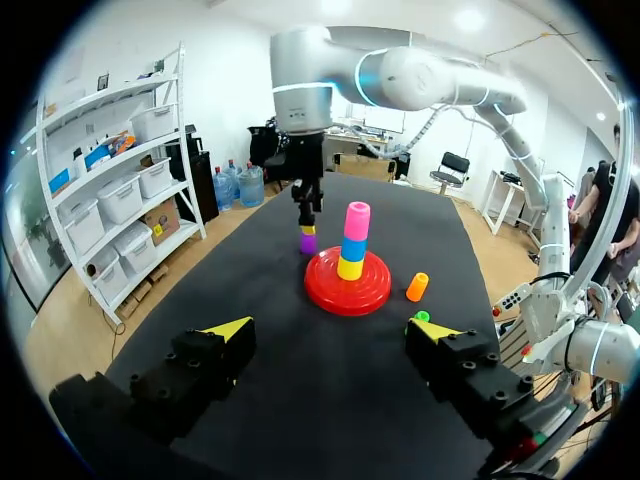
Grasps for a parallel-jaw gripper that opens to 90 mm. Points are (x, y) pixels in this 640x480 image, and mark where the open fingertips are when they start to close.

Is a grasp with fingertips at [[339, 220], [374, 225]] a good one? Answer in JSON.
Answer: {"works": true}

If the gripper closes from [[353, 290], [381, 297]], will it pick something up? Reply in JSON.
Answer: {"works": false, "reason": "too_narrow"}

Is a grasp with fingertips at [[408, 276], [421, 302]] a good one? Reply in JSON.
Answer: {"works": true}

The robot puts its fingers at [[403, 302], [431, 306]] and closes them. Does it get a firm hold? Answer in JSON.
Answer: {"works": false, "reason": "misses"}

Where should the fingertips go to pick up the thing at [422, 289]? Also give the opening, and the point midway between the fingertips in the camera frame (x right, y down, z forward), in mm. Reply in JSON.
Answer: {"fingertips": [[405, 283], [427, 294]], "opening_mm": 51, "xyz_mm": [167, 86, 379]}

